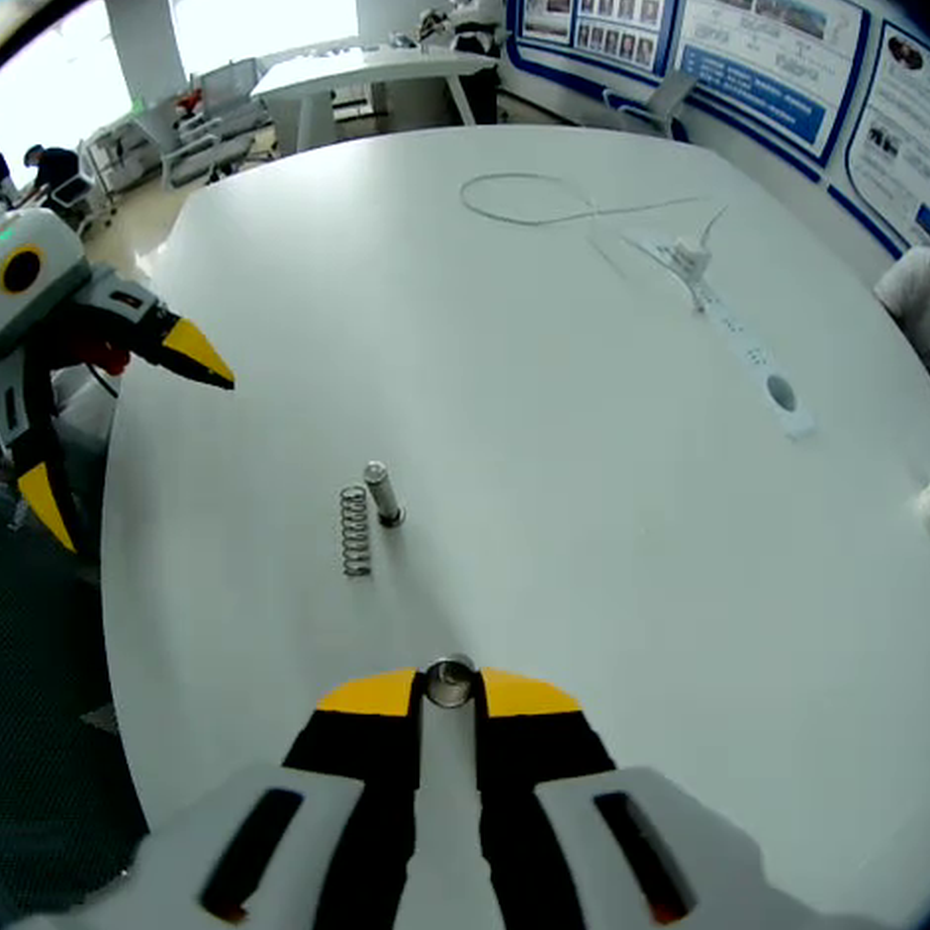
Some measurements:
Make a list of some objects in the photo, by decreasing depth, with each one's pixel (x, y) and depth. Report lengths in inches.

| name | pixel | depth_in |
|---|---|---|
| white plastic strip | [774, 386] | 11.8 |
| metal spring | [353, 501] | 9.9 |

